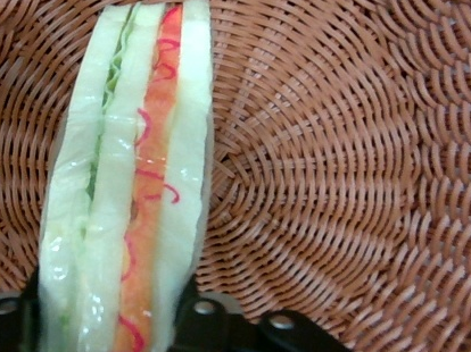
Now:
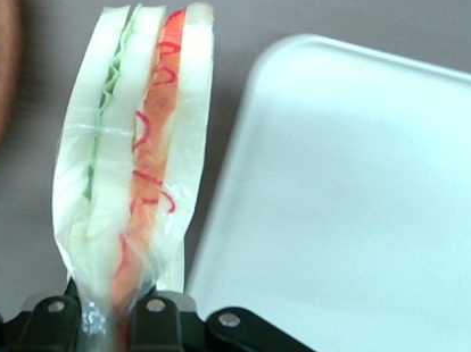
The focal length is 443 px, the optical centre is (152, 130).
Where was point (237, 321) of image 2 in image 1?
on the gripper
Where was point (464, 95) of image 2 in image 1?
out of view
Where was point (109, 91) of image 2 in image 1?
moved
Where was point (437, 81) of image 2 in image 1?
out of view
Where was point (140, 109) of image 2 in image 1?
moved
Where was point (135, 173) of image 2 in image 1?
moved
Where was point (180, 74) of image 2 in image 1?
moved
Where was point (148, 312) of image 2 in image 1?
on the gripper
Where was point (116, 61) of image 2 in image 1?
moved
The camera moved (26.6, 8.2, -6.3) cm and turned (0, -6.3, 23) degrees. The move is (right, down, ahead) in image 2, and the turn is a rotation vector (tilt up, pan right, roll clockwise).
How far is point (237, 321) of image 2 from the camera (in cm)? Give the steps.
In image 1: it moves with the camera, so can't triangulate
Depth ≈ 10.8 cm
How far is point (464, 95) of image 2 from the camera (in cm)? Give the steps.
In image 1: out of view, so can't triangulate
Depth ≈ 27.1 cm
